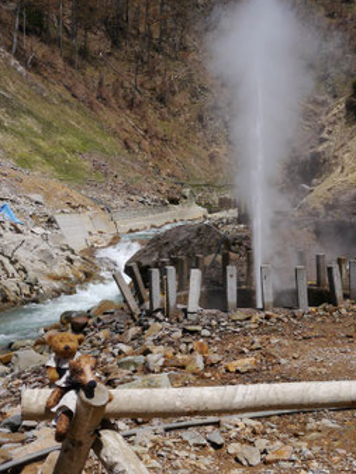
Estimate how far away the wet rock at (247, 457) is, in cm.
394.5
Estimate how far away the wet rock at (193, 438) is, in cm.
430.9
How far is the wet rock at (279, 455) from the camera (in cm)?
390.4
